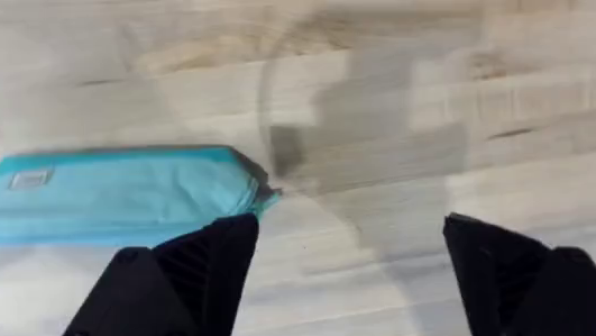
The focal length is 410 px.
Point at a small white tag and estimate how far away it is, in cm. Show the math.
Position in the image: (26, 179)
Edge pixels: (12, 181), (49, 177)
Span in pixels = sqrt((49 - 12)**2 + (181 - 177)**2) = 37 px
Real span ~ 2.9 cm
Distance from the camera = focal length * real span / span in pixels = 410 * 2.9 / 37 = 32.1 cm
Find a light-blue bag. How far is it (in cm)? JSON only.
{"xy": [126, 197], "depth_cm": 32.7}
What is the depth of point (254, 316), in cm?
44.9
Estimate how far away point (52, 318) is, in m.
0.428
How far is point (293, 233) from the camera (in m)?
0.431
